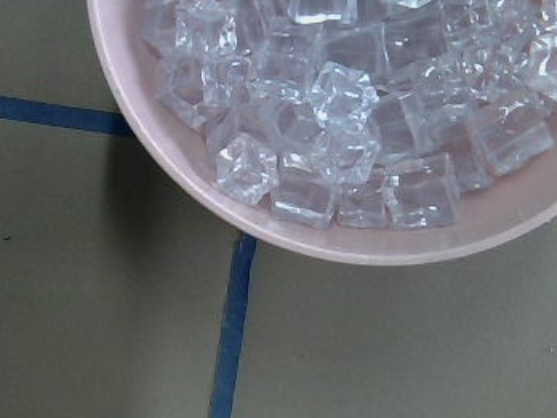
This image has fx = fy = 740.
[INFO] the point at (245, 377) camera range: 35cm
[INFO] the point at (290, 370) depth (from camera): 35cm
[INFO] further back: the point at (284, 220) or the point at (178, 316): The point at (178, 316)
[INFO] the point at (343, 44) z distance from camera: 29cm
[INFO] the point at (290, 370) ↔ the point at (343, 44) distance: 15cm
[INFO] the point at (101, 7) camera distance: 26cm
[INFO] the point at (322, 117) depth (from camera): 29cm
